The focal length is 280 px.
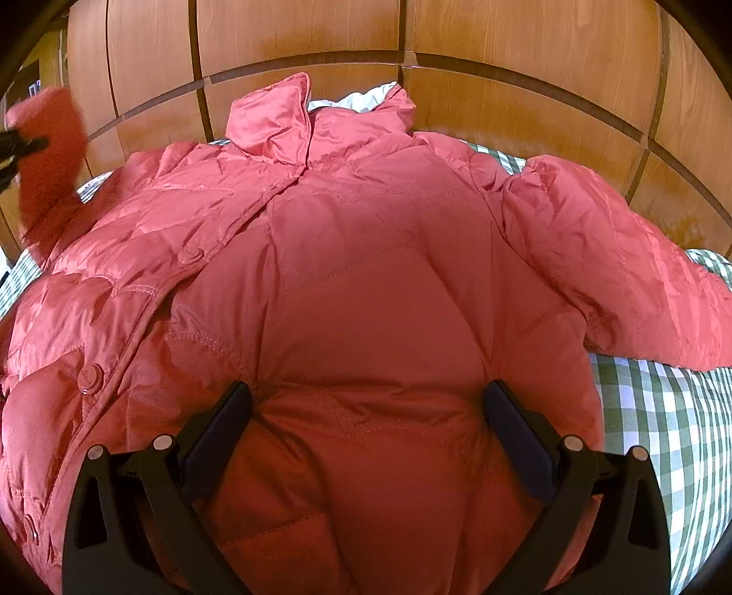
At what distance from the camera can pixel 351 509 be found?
0.078 m

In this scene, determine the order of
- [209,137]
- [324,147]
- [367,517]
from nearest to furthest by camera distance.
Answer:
[367,517] < [324,147] < [209,137]

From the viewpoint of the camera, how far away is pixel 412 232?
6.18 inches

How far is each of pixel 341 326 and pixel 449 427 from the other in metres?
0.060

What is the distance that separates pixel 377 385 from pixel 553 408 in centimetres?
7.4

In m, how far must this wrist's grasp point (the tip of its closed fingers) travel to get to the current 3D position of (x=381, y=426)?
0.033

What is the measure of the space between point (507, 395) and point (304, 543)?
0.089 m

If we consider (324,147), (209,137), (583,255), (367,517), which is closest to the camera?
(367,517)

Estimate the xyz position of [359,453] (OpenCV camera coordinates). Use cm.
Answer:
(-0.3, 5.1, 9.1)

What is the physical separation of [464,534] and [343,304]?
10.7cm

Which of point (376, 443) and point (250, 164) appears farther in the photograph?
point (250, 164)

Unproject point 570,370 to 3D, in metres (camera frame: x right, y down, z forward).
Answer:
(0.089, 0.027, 0.098)

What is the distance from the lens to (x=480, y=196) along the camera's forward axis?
6.96 inches

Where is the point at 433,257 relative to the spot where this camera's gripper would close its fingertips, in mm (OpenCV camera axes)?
(34, -63, 16)

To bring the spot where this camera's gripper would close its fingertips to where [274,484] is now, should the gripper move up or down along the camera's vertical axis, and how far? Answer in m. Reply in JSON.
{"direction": "down", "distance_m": 0.027}

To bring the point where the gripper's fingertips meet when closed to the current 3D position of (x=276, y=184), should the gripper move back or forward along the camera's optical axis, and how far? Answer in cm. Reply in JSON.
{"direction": "forward", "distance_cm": 7.3}

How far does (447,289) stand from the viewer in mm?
134

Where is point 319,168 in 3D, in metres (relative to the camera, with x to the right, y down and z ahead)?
(-0.041, -0.120, 0.221)

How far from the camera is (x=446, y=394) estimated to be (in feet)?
0.342

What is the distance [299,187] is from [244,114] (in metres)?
0.175

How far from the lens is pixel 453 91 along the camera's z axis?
0.887ft

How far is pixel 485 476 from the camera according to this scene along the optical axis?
8.6cm

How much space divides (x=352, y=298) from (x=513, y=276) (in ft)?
0.283

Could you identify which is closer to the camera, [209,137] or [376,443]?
[376,443]

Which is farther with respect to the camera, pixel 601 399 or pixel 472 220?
pixel 472 220

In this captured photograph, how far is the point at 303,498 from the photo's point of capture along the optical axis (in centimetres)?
8.2

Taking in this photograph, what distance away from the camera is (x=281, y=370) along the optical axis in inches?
4.33
